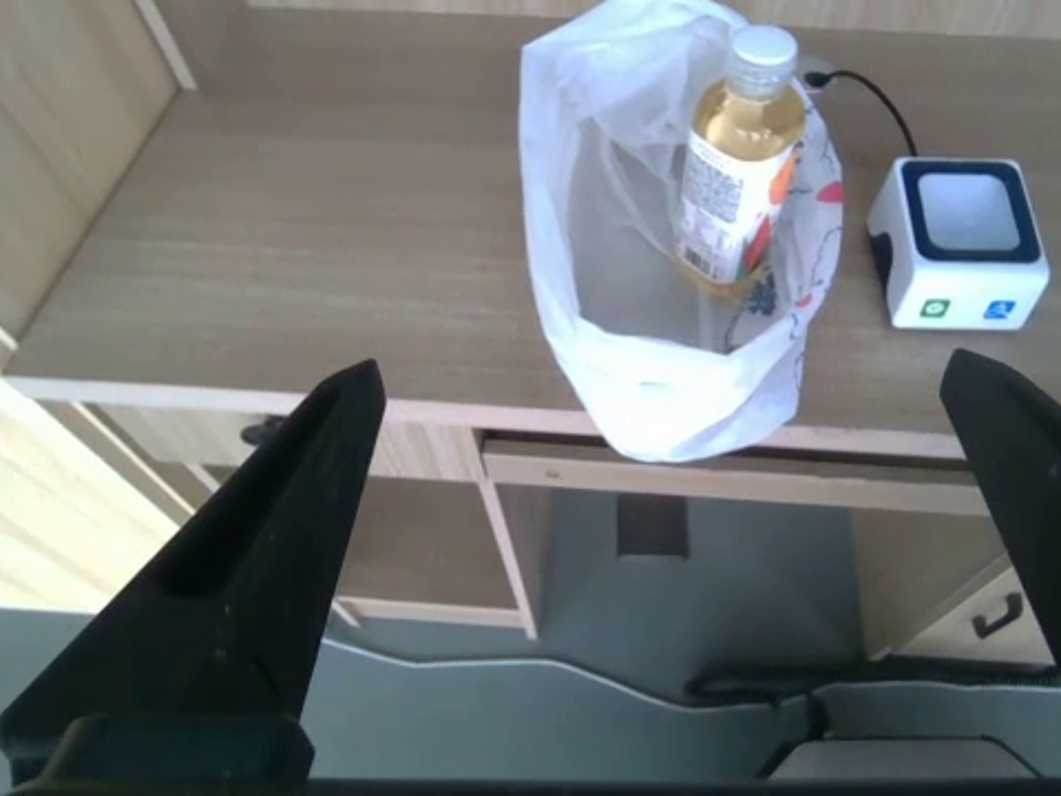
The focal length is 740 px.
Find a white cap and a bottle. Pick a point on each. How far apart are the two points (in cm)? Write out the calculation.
White cap: at (761, 45), depth ≈ 41.1 cm
Bottle: at (748, 124), depth ≈ 43.3 cm
Gap in the image plane ≈ 3.7 cm
Depth gap = 43.3 − 41.1 = 2.2 cm
Total distance = √(gap in the image plane² + depth gap²) = √(3.7² + 2.2²) = 4.3 cm
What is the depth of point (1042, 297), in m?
0.55
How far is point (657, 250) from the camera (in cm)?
56.7
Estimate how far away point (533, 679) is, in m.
1.09
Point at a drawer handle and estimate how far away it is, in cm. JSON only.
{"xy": [986, 629], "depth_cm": 81.8}
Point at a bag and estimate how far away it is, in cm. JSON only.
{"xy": [684, 401], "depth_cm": 41.8}
